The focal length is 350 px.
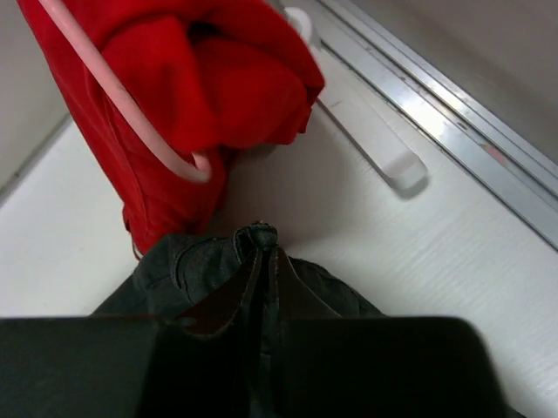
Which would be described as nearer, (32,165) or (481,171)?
(481,171)

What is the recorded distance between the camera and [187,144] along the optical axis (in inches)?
5.17

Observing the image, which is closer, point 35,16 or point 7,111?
point 35,16

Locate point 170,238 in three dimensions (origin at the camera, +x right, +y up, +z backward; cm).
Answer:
(-7.1, -1.7, -22.2)

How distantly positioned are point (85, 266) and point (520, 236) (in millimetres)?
437

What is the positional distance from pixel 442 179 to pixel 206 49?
0.728ft

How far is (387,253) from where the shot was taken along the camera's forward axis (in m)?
0.291

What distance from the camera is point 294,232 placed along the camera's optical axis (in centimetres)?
32.1

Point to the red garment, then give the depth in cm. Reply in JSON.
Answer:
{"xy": [200, 96], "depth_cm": 12.7}

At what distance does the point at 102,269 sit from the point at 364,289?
291mm

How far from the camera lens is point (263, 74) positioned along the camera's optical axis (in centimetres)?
15.5

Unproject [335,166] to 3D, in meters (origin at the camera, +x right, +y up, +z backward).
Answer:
(0.050, 0.041, -0.317)

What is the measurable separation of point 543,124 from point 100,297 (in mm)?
449

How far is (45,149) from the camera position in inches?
18.04

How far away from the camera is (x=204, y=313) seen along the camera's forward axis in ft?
0.263

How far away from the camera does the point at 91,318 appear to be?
3.4cm

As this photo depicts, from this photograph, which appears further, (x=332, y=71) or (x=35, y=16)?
(x=332, y=71)

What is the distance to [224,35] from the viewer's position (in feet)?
0.480
